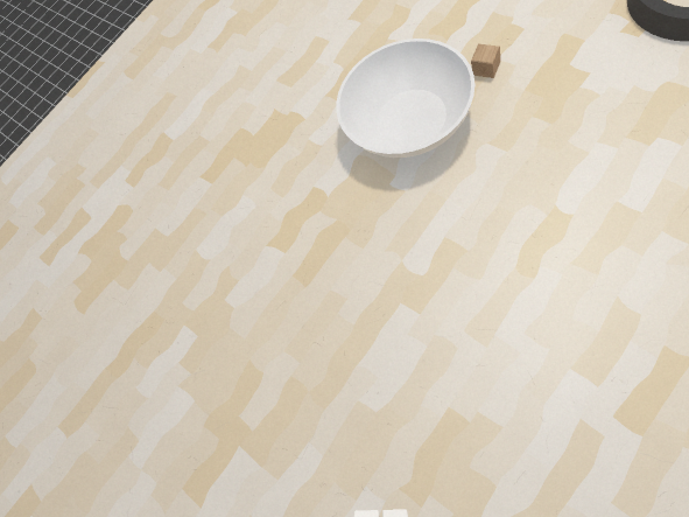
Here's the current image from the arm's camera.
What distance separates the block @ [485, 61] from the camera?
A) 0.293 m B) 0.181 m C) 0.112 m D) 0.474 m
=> D)
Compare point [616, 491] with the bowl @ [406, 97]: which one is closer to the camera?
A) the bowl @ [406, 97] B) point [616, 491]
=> B)
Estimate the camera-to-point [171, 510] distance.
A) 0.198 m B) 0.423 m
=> B)
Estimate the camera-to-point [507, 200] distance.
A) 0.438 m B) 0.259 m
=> A)
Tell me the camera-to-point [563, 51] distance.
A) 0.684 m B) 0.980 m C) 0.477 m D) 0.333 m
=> C)
